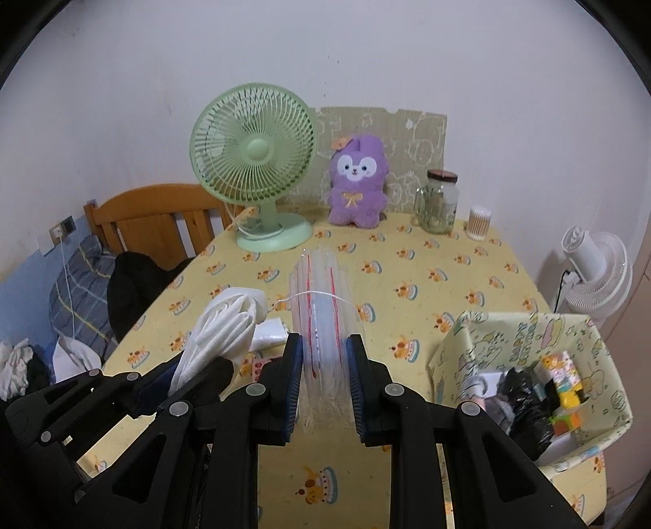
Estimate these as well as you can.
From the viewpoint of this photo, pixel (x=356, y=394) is 8.4 centimetres away.
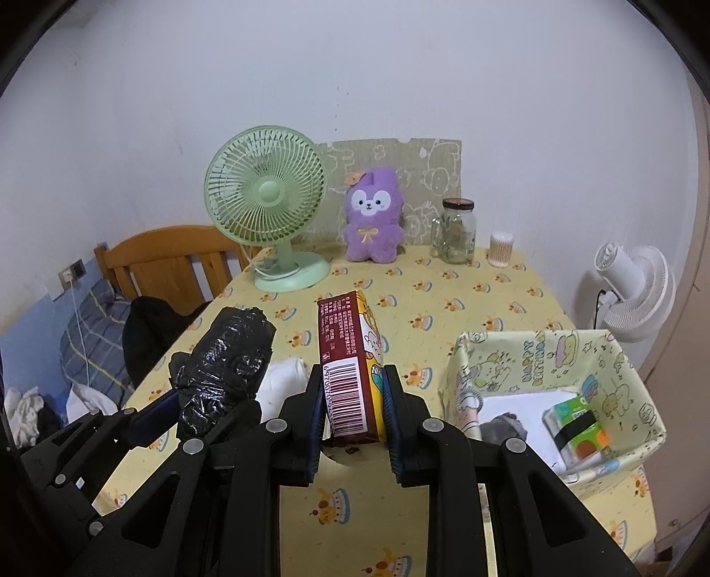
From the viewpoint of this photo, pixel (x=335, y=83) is 49.7 centimetres away.
